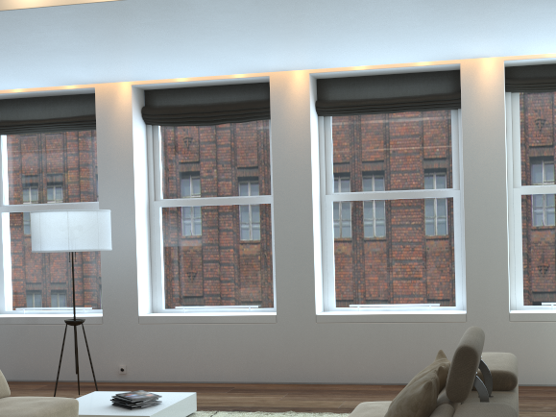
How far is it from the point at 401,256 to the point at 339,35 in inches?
100

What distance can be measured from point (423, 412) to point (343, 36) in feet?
12.7

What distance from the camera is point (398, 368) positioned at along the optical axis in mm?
7964

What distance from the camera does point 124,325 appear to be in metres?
8.75

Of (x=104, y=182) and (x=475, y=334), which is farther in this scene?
(x=104, y=182)

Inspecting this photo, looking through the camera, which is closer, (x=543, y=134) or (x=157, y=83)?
(x=543, y=134)

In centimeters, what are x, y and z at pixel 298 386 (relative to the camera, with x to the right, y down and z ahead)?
(19, 170, 809)

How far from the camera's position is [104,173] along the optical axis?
8.84 meters

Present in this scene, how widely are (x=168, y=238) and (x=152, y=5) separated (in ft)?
11.8

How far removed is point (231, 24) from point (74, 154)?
3613mm

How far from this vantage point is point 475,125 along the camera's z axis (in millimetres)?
7821

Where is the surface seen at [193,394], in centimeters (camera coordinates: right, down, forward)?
(-68, 151, 692)

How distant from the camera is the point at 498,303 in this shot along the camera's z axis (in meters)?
7.72

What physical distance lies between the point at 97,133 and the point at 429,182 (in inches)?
134

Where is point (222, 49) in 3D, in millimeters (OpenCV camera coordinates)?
(-453, -1307, 7165)

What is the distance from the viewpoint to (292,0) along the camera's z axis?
571 cm

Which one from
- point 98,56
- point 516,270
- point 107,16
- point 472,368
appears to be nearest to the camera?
point 472,368

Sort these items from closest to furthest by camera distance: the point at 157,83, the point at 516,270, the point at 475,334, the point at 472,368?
1. the point at 472,368
2. the point at 475,334
3. the point at 516,270
4. the point at 157,83

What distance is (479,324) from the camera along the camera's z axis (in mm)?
7760

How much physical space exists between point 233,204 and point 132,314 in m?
1.52

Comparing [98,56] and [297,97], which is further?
[297,97]

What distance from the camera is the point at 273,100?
27.4ft

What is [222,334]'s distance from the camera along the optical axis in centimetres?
845
